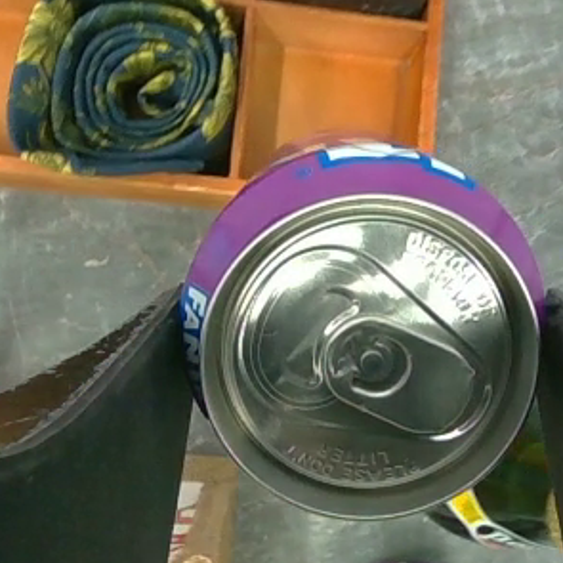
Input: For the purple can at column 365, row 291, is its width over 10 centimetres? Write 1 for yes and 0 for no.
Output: 0
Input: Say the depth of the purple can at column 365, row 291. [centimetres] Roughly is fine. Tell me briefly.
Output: It's 12 centimetres away.
